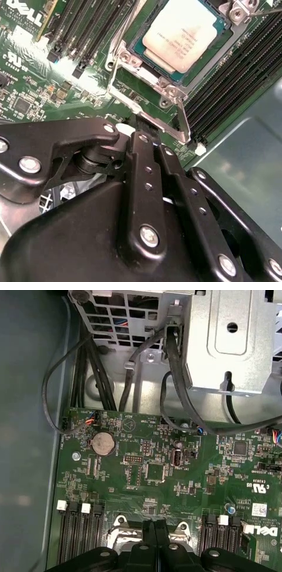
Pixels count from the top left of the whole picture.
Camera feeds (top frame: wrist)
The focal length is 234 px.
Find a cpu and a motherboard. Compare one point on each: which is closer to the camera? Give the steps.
Cpu: at (180, 35), depth ≈ 16.6 cm
Motherboard: at (24, 77), depth ≈ 19.0 cm
Comparison: 16.6 < 19.0
Closer to the camera: cpu
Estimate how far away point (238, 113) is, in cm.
20.6
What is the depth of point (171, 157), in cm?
12.6
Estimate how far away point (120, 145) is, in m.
0.118
